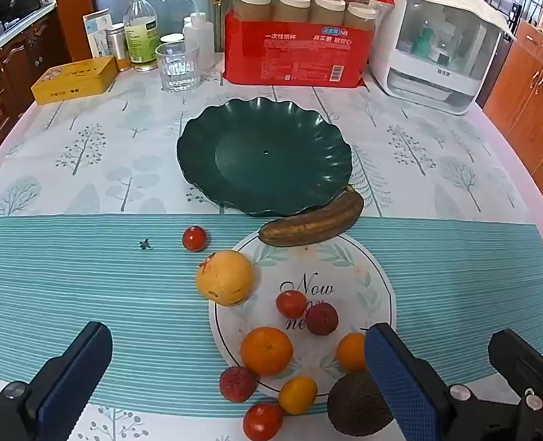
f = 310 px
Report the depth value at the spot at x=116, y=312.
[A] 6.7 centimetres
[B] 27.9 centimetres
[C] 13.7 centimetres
[B]
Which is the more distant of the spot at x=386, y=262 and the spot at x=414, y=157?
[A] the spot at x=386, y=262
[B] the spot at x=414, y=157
[B]
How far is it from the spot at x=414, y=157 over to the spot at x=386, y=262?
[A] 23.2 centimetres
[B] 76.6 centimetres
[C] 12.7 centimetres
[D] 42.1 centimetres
[A]
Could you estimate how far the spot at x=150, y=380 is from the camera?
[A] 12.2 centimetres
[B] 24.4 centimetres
[B]
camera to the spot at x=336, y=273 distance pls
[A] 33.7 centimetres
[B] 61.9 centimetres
[A]
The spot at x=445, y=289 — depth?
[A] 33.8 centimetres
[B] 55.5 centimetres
[A]
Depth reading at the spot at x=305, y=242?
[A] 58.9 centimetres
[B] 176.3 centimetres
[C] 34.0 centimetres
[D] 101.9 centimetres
[C]
